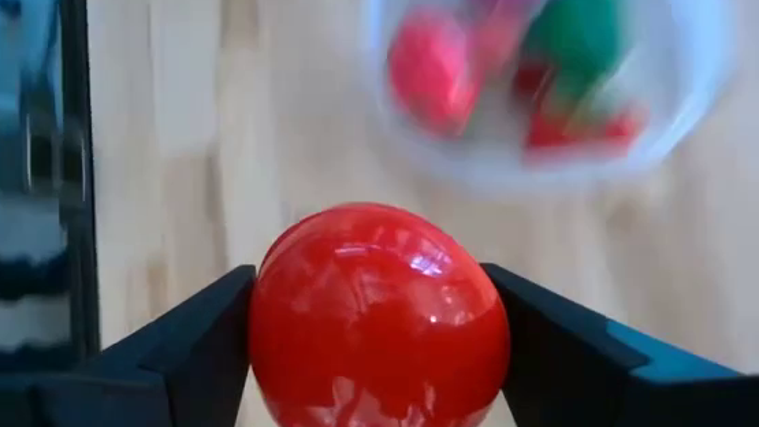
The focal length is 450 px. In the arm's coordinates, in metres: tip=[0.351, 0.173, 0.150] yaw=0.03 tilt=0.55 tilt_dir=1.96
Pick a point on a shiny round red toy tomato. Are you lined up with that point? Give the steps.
Shiny round red toy tomato: at (380, 334)
Where the gripper would land: (367, 285)
Gap right in the image ≈ 0.006 m
Gap up in the image ≈ -0.008 m
Image right, in the arm's axes = (cos(yaw), sin(yaw)) = (cos(0.03), sin(0.03)) = (1.000, 0.030)
Image up, in the arm's axes = (-sin(yaw), cos(yaw)) = (-0.030, 1.000)
Move = gap right × image right + gap up × image up = 0.006 × (1.000, 0.030) + (-0.008) × (-0.030, 1.000) = (0.006, -0.008) m
New position = tip + move = (0.351, 0.173) + (0.006, -0.008) = (0.357, 0.165) m
Length of the move = √(0.006² + (-0.008)²) = 0.010 m
Lined up (within 0.02 m)? 0.010 < 0.02, so yes
